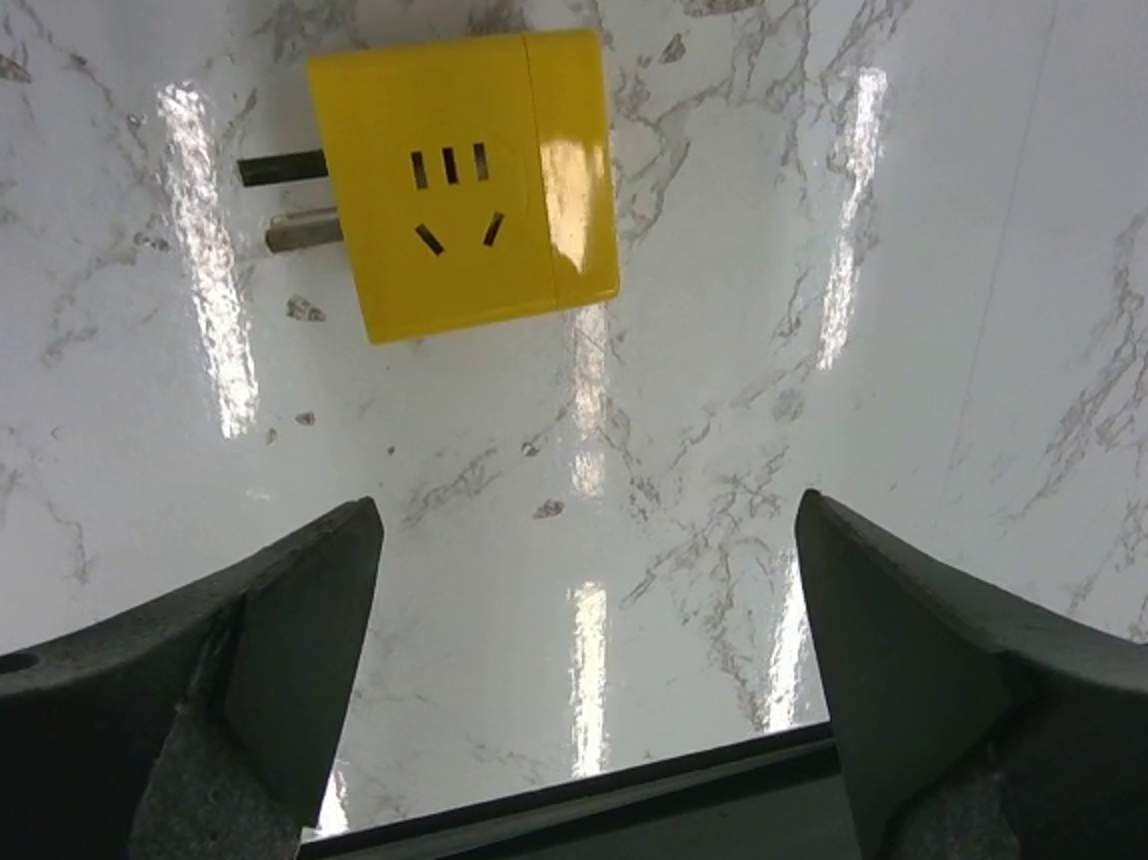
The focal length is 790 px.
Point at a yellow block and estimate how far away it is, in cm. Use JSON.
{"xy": [465, 147], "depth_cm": 15.9}
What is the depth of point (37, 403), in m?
0.211
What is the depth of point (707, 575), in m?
0.305
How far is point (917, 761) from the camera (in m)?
0.094
